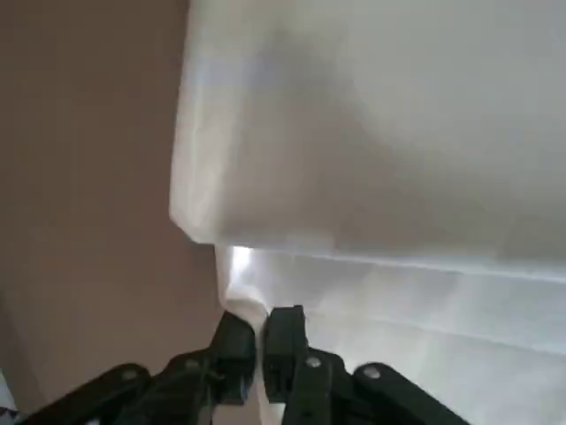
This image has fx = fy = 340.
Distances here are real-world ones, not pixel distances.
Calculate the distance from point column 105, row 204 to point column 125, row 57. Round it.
8 cm

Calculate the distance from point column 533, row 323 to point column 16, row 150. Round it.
27 cm

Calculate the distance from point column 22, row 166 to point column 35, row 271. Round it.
8 cm

